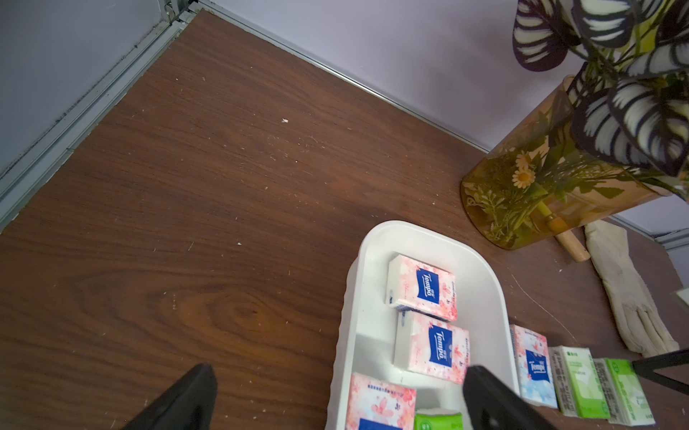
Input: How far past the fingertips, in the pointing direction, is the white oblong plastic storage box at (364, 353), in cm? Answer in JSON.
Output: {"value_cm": 10.3}
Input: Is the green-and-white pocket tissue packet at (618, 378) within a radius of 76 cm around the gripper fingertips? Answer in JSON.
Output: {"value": true}
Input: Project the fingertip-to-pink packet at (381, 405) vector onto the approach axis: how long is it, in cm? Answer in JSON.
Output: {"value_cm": 4.5}
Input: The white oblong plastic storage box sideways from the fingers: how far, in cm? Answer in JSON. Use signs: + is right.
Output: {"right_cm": 2.0}
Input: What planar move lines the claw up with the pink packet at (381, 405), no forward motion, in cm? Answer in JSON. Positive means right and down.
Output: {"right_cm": 2.7, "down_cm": 10.0}
